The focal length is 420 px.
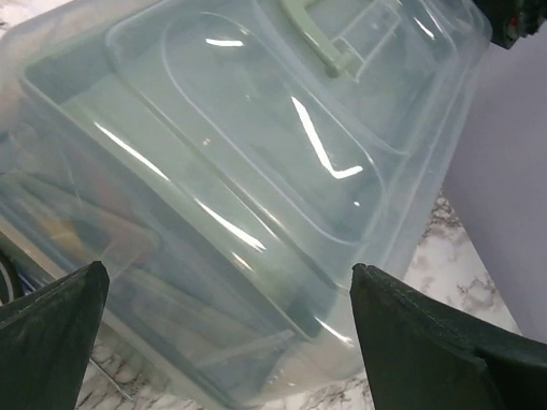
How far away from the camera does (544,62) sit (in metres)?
0.566

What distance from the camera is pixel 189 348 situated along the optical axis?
21.0 centimetres

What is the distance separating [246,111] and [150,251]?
7.6cm

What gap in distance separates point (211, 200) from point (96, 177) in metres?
0.046

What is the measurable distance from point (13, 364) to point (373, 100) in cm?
22.2

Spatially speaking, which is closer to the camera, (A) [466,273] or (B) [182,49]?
(B) [182,49]

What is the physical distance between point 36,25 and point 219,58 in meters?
0.076

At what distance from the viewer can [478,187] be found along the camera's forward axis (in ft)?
2.158

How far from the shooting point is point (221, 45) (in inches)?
7.84

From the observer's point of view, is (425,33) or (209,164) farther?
(425,33)

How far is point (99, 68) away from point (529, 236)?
647 millimetres

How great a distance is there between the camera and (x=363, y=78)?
0.253m

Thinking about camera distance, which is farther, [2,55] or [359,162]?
[359,162]

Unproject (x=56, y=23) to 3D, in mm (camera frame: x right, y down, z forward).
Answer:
(-83, -69, 157)

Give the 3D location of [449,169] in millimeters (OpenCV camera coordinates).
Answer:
(277, -56, 681)

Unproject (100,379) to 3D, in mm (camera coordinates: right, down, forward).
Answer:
(-128, 129, 298)

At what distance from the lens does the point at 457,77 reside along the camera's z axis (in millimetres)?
321

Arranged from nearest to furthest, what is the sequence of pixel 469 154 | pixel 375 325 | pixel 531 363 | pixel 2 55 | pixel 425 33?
1. pixel 531 363
2. pixel 375 325
3. pixel 2 55
4. pixel 425 33
5. pixel 469 154

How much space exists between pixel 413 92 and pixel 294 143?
12.3 cm

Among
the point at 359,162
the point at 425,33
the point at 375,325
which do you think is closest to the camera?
the point at 375,325

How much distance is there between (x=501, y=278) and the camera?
2.182 ft

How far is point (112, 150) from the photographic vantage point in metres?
0.151

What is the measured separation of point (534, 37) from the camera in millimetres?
565
